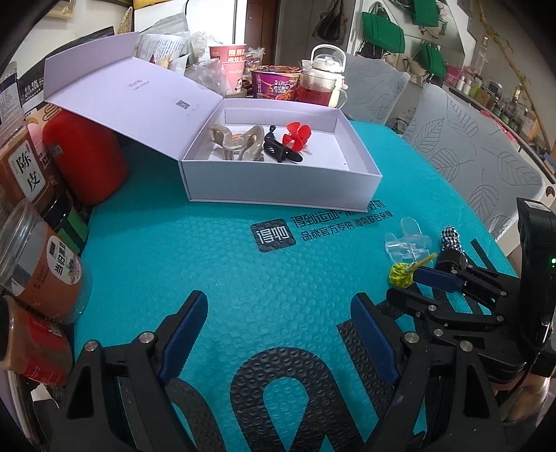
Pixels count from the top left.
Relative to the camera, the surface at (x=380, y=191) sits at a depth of 11.3 inches.
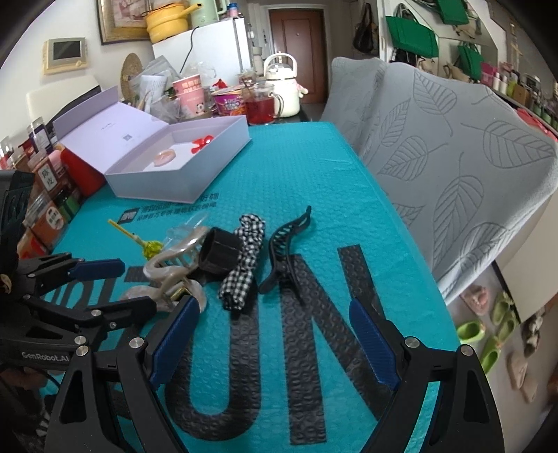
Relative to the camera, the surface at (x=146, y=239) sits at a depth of 10.0 inches.
